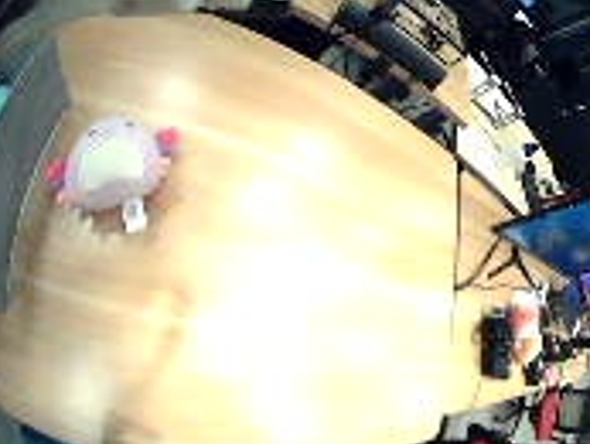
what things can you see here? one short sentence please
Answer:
there's a pale plush toy with pink bits, a wooden table, a monitor on a stand, and some clutter including a black object.
How much distance separates the camera from the blue screen at [574, 230], in cm?
Answer:
approx. 40.4 cm
Which is nearer in depth, the point at [165, 134] or the point at [410, 346]?
Answer:
the point at [165, 134]
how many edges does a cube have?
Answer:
12 edges
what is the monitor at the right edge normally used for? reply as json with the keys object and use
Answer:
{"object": "monitor", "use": "displaying images and text from a computer"}
Checking: how far is the point at [410, 346] from the blue screen at [574, 230], in cm?
Answer:
approx. 55.9 cm
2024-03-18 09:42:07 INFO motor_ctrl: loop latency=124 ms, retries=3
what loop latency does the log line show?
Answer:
the log line shows a loop latency of 124 ms.
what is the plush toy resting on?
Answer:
on the wooden table
What's the camera depth reading for the point at [588, 360], in cm?
Answer:
approx. 100.0 cm
